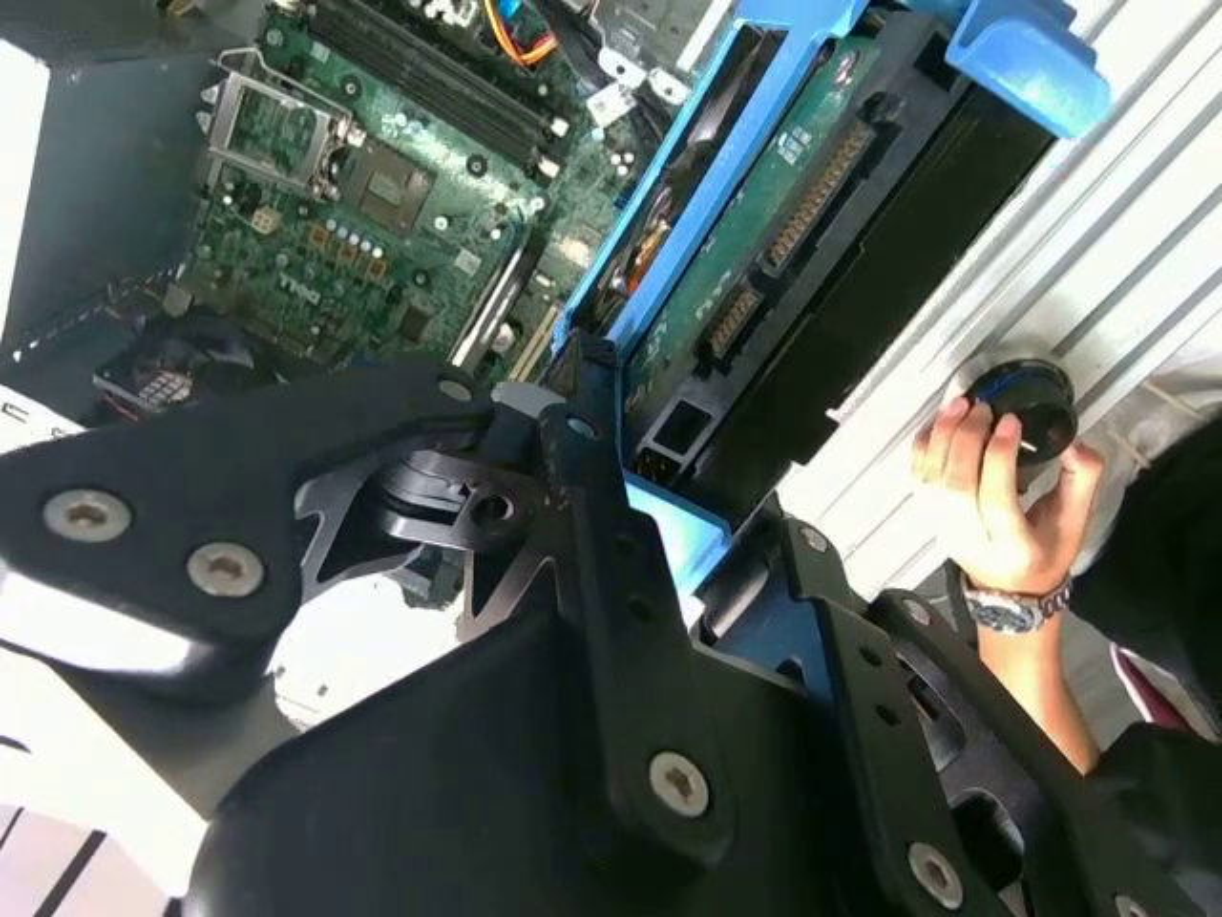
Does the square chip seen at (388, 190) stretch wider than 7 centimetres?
No
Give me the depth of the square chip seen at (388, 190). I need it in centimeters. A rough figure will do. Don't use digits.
Forty-two centimetres
